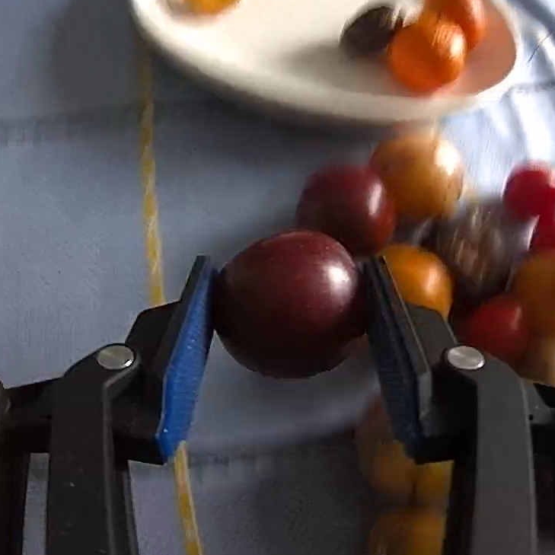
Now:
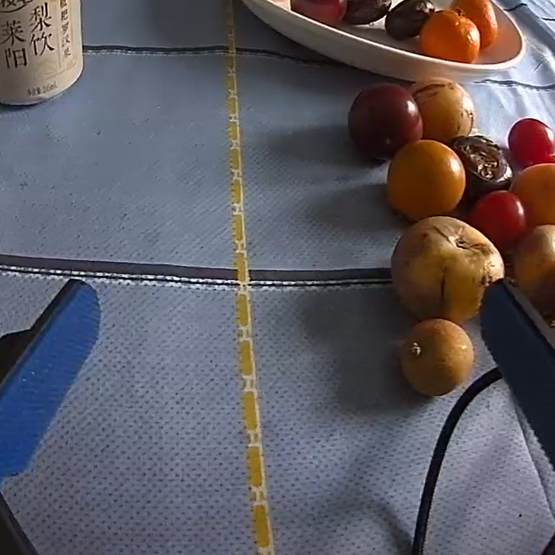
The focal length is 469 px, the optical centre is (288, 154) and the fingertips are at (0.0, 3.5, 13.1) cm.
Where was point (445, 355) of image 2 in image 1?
out of view
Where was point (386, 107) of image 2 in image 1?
[345, 210]
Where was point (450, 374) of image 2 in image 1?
out of view
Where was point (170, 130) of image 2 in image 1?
[80, 255]
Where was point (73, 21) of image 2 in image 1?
out of view
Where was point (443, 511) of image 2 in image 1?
out of view
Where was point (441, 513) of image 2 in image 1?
out of view
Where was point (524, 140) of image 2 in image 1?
[524, 193]
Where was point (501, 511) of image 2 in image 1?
out of view
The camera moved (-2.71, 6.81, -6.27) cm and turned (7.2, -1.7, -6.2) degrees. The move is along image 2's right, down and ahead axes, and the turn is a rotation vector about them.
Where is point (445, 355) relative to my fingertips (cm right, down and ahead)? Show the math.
In image 1: out of view, so can't triangulate
Depth by eye ≈ 14.4 cm
Right of the camera ≈ 5.4 cm
Down from the camera ≈ 6.9 cm
Offset = (right, down, depth) - fingertips = (5.4, 6.9, 14.4) - (0.0, 3.5, 13.1) = (5.4, 3.4, 1.3) cm
Between the fingers? no
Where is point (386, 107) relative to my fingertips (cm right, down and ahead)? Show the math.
In image 1: (345, 210)
Lens distortion: small
Without the rotation = (345, 210) rotated by (-7.2, 1.7, 6.2) degrees = (351, 278)
Parallax in y = 278 - 107 = 171 px
Pixels from centre = 278 - 154 = 124 px
Depth = (focal length · move down - pixels from centre · move ahead) / parallax = (469 · 6.81 - 124 · (-6.27)) / 171 = (3193.89 - (-777.48)) / 171 = 3971.37 / 171 = 23.2 cm
Right of the camera = (x - centre x) · depth / focal length = (386 - 288) · 23.2 / 469 = 4.8 cm
Down from the camera = (y - centre y) · depth / focal length = (107 - 154) · 23.2 / 469 = -2.3 cm
Offset = (right, down, depth) - fingertips = (4.8, -2.3, 23.2) - (0.0, 3.5, 13.1) = (4.8, -5.8, 10.1) cm
Between the fingers? no
